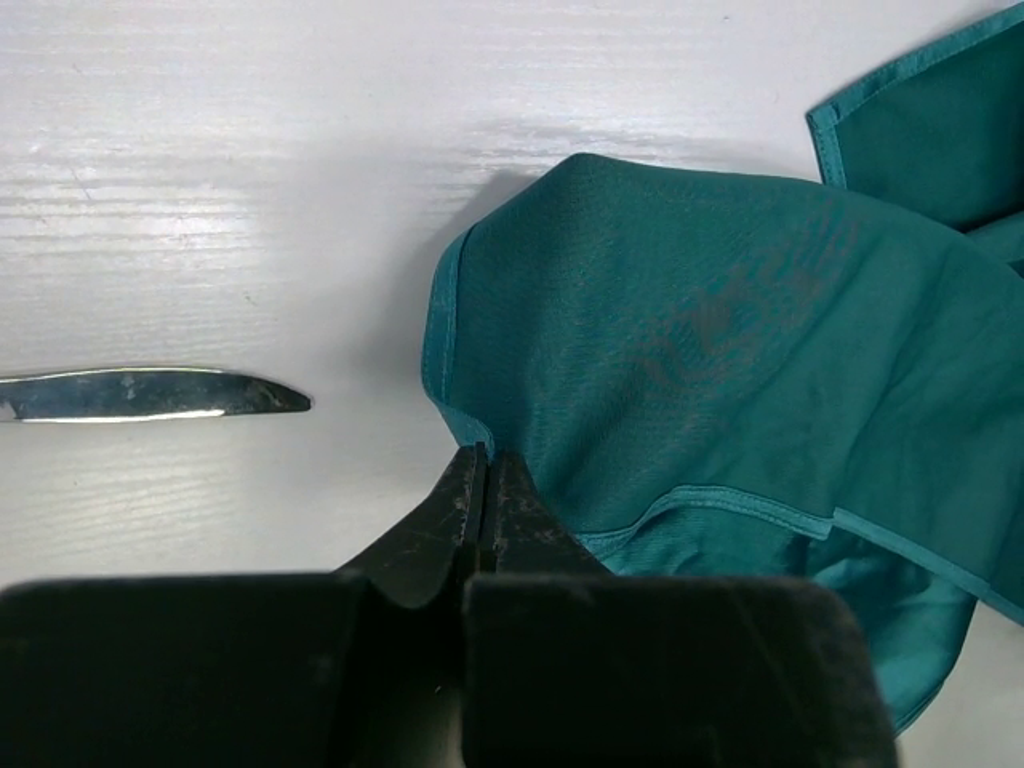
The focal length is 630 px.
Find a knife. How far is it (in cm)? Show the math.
Pixel: (104, 396)
Edges: (154, 367), (156, 420)
Size in pixels = sqrt((156 - 154)^2 + (420 - 367)^2) = 53 px
Real size: about 1.7 cm
Distance = focal length * real size / size in pixels = 630 * 1.7 / 53 = 20.2 cm
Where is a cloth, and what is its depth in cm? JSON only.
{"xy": [744, 375], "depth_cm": 20.9}
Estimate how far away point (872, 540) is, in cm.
27.9
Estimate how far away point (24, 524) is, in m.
0.190
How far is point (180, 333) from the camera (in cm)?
18.9
